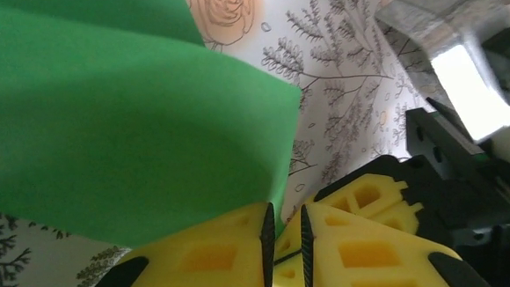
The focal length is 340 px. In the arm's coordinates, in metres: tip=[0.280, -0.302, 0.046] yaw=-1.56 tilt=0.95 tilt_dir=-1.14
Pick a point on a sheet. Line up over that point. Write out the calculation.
Sheet: pixel (129, 119)
Where the gripper would land: (223, 195)
Error right in the image ≈ -0.030 m
Error up in the image ≈ 0.030 m
Image right, in the arm's axes = (cos(yaw), sin(yaw)) = (cos(-1.56), sin(-1.56)) = (0.011, -1.000)
Image up, in the arm's axes = (-sin(yaw), cos(yaw)) = (1.000, 0.011)
Move = error right × image right + error up × image up = -0.030 × (0.011, -1.000) + 0.030 × (1.000, 0.011) = (0.030, 0.030) m
Goal = tip + move = (0.280, -0.302) + (0.030, 0.030) = (0.310, -0.272) m
Distance to move = √(0.030² + 0.030²) = 0.042 m
Lined up before moving (within 0.02 m)? 0.042 ≥ 0.02, so no
